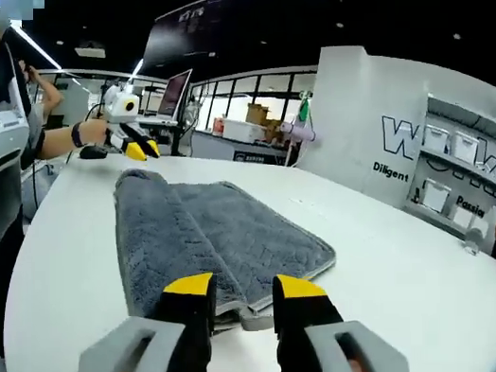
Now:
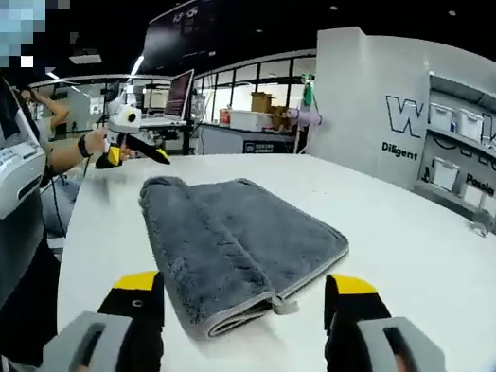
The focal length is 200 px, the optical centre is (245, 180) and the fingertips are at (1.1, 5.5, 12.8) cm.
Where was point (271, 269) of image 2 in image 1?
[244, 276]
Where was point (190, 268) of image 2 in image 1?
[150, 264]
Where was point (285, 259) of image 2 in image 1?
[262, 267]
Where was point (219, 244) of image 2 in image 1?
[187, 242]
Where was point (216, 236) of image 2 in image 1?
[185, 233]
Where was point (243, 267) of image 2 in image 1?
[211, 270]
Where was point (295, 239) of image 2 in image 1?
[276, 246]
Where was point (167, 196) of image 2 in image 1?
[142, 189]
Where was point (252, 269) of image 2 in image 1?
[221, 273]
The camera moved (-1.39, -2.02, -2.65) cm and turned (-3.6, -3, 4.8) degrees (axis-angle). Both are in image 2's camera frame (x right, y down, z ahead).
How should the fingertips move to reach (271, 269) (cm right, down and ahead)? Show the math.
Match in image 1: (244, 276)
Lens distortion: small
Corrected for the turn = (244, 276) rotated by (3.6, 3, -4.8) degrees = (262, 260)
Disparity in x = 262 - 271 = -9 px, too small to triangulate
Depth by eye ≈ 21.9 cm
Right of the camera ≈ 3.0 cm
Down from the camera ≈ 10.5 cm
From the fingertips = (right, down, depth) - fingertips = (3.0, 10.5, 21.9) - (1.1, 5.5, 12.8) = (1.9, 5.0, 9.1) cm
Between the fingers? no
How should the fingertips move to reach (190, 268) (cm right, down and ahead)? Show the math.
Match in image 1: (150, 264)
Lens distortion: too large to triangulate
Depth by eye ≈ 19.0 cm
Right of the camera ≈ -5.8 cm
Down from the camera ≈ 9.2 cm
From the fingertips = (right, down, depth) - fingertips = (-5.8, 9.2, 19.0) - (1.1, 5.5, 12.8) = (-6.9, 3.7, 6.2) cm
Between the fingers? no
